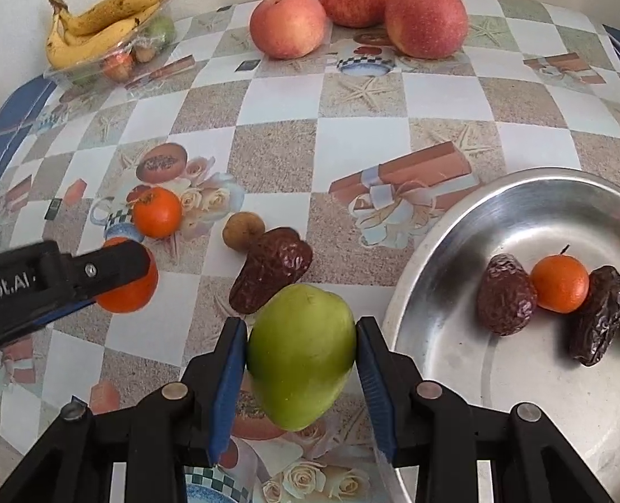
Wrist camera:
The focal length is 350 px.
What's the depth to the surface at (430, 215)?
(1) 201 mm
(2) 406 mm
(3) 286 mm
1
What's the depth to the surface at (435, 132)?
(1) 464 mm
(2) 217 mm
2
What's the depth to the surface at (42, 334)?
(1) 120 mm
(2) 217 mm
2
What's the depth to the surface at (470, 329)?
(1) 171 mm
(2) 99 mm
1
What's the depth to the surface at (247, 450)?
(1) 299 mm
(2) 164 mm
2
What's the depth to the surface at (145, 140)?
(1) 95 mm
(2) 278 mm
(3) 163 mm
2
